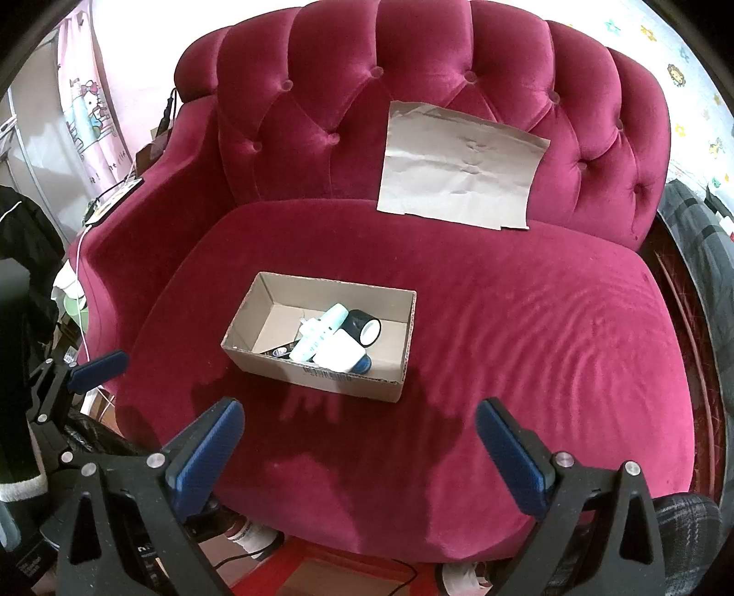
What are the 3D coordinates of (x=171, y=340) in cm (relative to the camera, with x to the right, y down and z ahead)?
(-31.8, 3.8, 39.3)

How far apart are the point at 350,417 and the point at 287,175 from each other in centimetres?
53.1

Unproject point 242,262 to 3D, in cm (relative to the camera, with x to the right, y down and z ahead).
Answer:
(-22.0, -10.3, 48.0)

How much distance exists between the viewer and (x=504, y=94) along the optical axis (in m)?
0.355

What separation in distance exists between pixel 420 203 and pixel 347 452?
1.490 ft

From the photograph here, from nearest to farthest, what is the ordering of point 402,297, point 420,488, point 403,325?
1. point 420,488
2. point 402,297
3. point 403,325

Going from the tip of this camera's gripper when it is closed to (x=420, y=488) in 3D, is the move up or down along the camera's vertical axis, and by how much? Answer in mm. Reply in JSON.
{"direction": "down", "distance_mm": 151}

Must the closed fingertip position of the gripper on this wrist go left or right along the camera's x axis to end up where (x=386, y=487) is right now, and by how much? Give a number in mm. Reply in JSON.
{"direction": "right", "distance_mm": 25}

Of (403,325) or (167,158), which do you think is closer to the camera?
(403,325)

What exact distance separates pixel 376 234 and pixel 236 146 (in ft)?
1.361

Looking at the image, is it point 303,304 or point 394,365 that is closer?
point 394,365

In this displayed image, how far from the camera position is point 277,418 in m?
0.319

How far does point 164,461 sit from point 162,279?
1.754ft

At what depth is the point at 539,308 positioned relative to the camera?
375 millimetres

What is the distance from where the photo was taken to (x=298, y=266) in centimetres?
46.0

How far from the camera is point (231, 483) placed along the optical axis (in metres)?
0.274

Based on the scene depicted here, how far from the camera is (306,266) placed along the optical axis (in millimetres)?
457

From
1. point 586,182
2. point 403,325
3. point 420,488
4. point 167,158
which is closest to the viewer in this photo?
point 420,488

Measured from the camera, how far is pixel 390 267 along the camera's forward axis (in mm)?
441

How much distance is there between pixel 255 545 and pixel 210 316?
0.434 m

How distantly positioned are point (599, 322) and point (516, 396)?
0.227 m

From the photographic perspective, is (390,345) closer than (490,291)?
Yes

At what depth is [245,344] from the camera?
354mm

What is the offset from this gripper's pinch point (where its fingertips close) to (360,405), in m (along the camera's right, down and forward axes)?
(-0.003, 0.068, 0.195)

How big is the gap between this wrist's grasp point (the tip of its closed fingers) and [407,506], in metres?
0.216

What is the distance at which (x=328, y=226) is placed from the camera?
0.514m

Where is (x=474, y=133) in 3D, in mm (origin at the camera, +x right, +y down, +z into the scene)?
(202, -332, 400)
